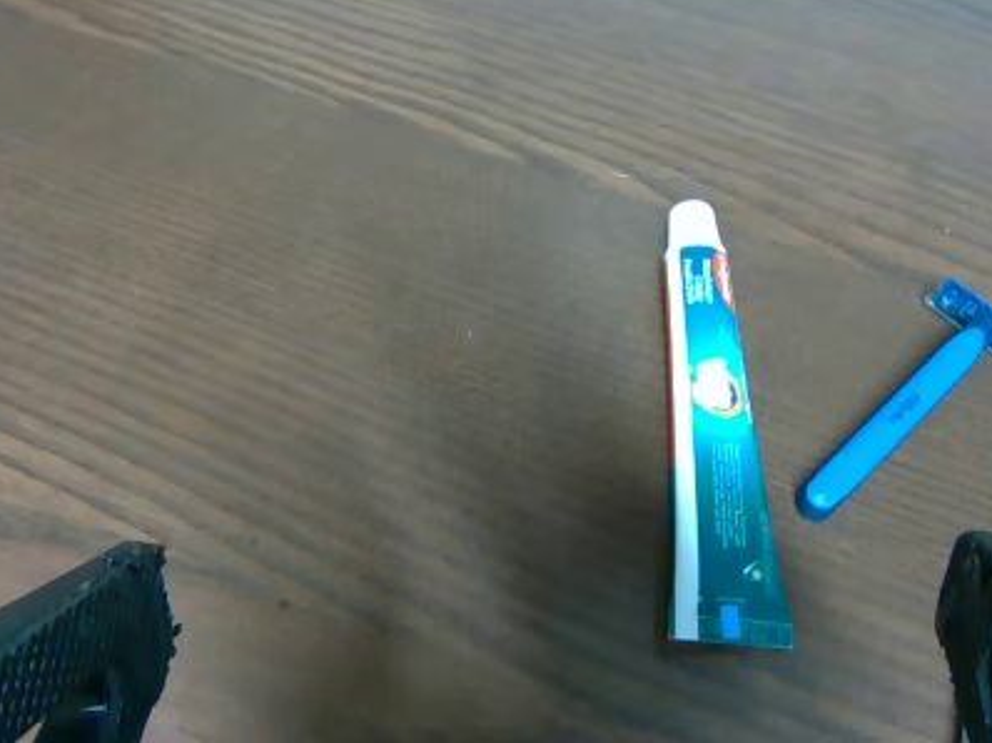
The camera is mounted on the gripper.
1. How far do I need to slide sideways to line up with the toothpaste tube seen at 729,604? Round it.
right 5cm
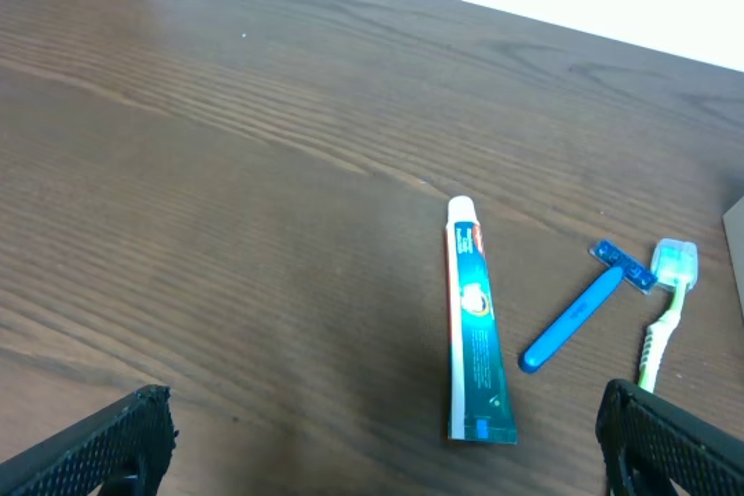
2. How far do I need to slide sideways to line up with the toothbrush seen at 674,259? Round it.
right 19cm
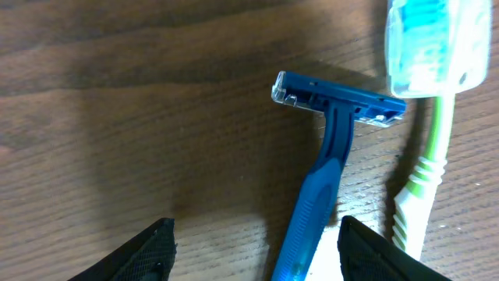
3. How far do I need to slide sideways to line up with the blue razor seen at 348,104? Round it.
right 3cm
